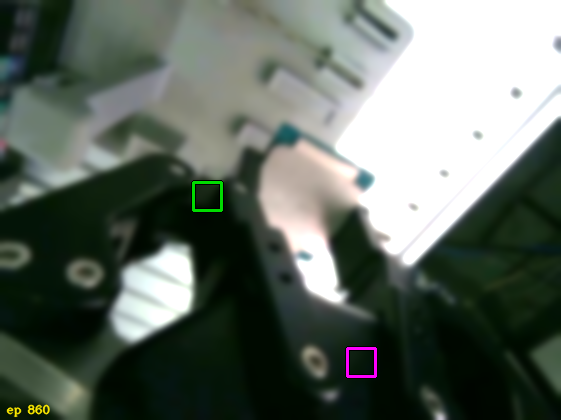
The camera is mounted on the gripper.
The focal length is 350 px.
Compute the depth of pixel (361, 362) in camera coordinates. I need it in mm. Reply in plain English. Its depth is about 75 millimetres.
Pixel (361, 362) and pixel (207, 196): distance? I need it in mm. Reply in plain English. They're about 65 millimetres apart.
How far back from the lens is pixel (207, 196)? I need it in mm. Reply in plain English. 109 millimetres.
